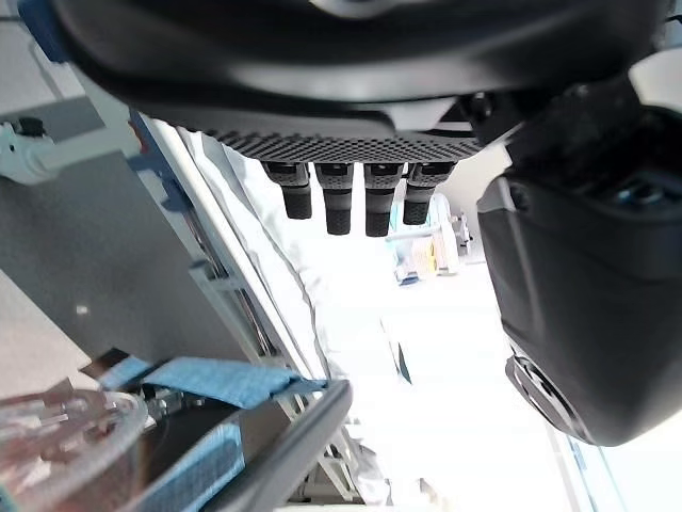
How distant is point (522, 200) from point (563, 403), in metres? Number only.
0.055

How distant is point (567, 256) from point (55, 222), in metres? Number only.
0.985

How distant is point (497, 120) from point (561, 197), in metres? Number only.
0.018

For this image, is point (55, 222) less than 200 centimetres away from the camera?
yes

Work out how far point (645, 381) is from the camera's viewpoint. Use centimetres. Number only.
6.5

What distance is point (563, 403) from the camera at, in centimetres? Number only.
8.2

